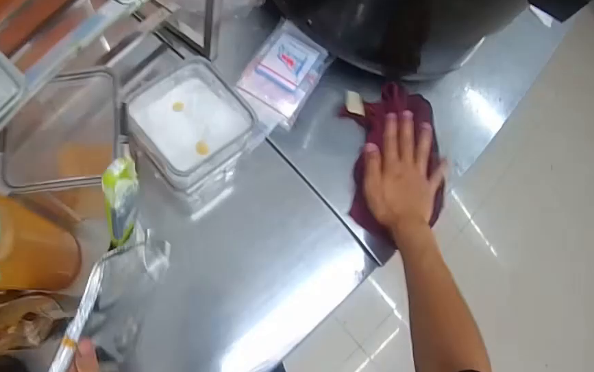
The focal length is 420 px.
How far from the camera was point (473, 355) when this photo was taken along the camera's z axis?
14.74 inches

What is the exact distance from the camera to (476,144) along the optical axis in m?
0.629

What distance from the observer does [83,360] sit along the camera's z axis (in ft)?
1.057

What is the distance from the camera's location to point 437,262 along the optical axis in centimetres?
46.2

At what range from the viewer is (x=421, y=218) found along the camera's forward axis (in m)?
0.508

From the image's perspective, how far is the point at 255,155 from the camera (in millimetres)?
536

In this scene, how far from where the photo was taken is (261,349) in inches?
38.87

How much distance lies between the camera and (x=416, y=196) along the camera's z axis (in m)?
0.532
